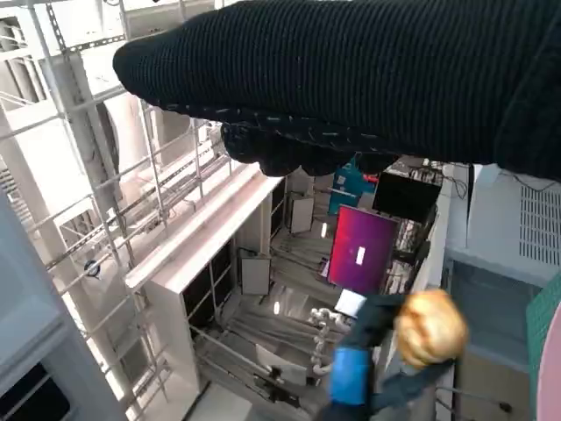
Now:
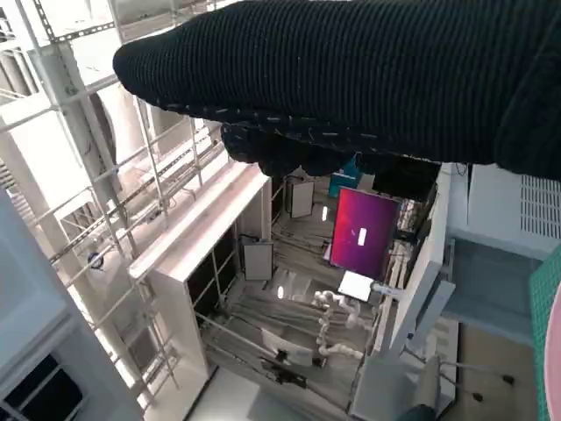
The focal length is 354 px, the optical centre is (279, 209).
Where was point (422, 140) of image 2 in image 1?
on the gripper
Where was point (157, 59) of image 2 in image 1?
on the gripper
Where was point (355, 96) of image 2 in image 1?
on the gripper
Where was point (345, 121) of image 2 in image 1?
on the gripper
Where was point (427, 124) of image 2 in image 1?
on the gripper
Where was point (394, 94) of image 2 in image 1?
on the gripper
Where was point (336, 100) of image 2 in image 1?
on the gripper
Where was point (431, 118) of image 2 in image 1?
on the gripper
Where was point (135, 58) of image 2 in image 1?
on the gripper
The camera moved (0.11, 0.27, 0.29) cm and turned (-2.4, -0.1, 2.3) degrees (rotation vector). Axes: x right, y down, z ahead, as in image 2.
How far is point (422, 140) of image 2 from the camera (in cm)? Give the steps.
In image 1: it moves with the camera, so can't triangulate
Estimated depth ≈ 6.4 cm
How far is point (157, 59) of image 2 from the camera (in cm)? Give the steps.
In image 1: it moves with the camera, so can't triangulate
Estimated depth ≈ 8.0 cm
